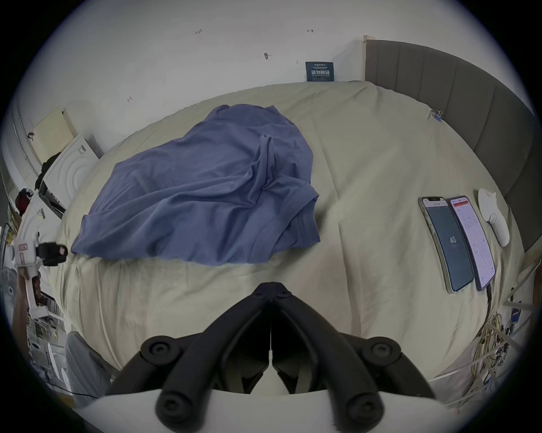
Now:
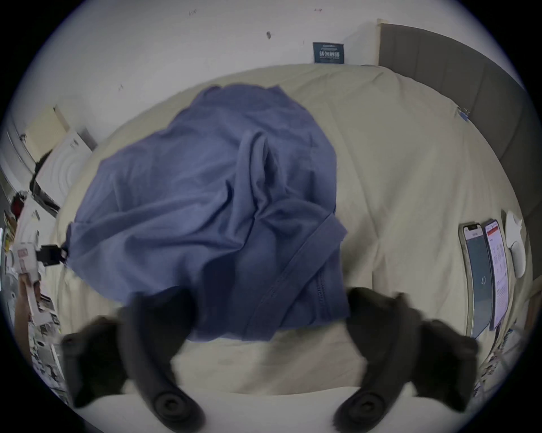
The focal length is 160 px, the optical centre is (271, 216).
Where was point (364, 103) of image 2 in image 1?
[342, 116]
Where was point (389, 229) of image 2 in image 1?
[350, 197]
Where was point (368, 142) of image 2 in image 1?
[338, 145]
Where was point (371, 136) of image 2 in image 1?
[341, 140]
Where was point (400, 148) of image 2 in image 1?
[365, 146]
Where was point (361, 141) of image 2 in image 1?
[333, 144]
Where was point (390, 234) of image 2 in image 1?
[350, 200]
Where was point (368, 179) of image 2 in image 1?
[335, 168]
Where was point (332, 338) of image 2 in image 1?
[311, 268]
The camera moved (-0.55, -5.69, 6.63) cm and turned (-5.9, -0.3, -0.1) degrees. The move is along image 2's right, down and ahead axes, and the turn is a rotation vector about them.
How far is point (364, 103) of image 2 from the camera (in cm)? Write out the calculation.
Same point in image 1: (342, 116)
Lens distortion: too large to triangulate
Depth: about 22.6 cm
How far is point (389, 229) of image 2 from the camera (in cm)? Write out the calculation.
Same point in image 1: (350, 197)
Lens distortion: too large to triangulate
Depth: about 12.4 cm
